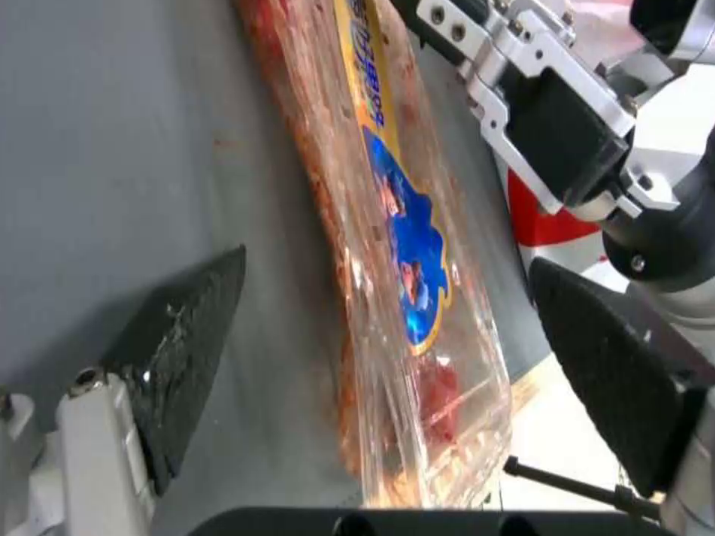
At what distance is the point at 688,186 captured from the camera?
15.8 cm

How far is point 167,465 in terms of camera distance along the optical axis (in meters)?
0.08

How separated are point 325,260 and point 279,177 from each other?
0.109 feet

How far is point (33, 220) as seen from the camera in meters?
0.09

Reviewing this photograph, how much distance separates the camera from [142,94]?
11.9 cm

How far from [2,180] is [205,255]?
5.0cm

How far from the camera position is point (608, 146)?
14.2cm

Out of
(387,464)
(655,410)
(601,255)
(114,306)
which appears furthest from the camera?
(601,255)

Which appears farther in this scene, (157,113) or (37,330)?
(157,113)

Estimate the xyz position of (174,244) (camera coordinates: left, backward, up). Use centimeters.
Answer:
(5.7, -11.3, 0.6)

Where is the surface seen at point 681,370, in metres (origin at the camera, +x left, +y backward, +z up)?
(-0.067, -0.074, -0.016)

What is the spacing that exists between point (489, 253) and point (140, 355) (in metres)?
0.27

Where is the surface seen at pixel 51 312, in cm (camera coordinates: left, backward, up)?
(7.3, -8.6, -0.8)

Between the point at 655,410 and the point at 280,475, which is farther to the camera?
the point at 280,475

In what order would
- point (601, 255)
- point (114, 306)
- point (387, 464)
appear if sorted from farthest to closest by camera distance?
point (601, 255)
point (387, 464)
point (114, 306)

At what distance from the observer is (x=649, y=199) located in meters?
0.15

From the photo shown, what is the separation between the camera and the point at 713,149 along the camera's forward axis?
0.16 meters

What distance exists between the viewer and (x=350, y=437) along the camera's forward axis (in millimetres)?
138

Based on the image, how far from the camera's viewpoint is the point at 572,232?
32.5 cm

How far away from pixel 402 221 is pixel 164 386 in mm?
96

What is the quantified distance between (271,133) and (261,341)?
71 mm

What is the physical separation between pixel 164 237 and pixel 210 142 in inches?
1.42

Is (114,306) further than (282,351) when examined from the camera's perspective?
No
